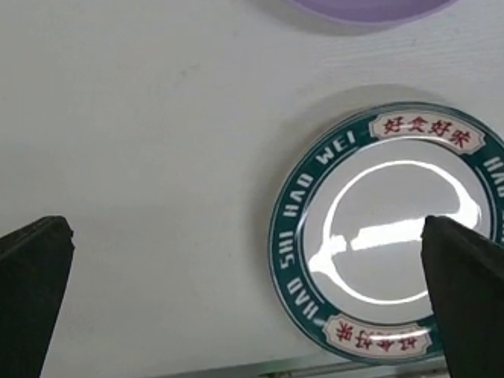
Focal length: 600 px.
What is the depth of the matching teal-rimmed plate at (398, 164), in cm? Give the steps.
Physical size: about 17.7 cm
Opposite edges: (302, 330), (486, 127)
Apparent size = sqrt((486 - 302)^2 + (330 - 127)^2) = 274 px
Depth = focal length * physical size / apparent size = 600 * 17.7 / 274 = 38.8 cm
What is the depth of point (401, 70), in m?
0.385
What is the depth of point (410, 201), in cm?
40.1
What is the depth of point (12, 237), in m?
0.125
